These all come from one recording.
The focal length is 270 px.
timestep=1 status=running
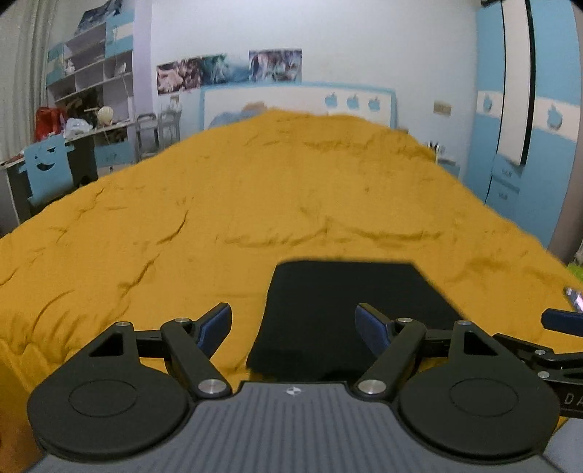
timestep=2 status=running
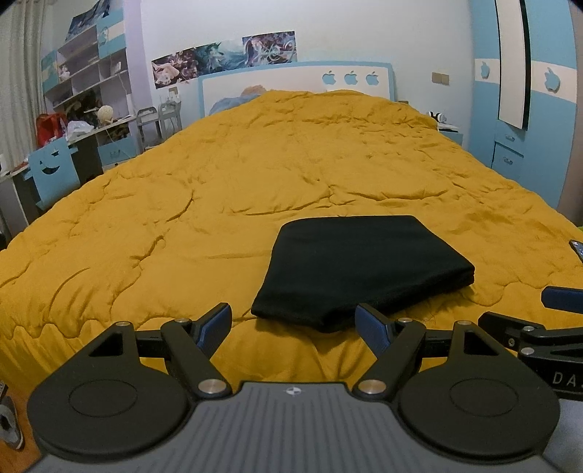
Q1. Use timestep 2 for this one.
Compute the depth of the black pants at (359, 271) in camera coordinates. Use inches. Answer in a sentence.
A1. I'd estimate 11.8 inches.

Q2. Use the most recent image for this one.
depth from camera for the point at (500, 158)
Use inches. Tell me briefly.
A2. Around 61.9 inches.

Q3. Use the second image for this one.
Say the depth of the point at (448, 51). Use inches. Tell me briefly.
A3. Somewhere near 63.0 inches.

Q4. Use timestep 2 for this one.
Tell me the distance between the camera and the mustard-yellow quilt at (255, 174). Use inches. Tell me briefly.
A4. Roughly 30.4 inches.

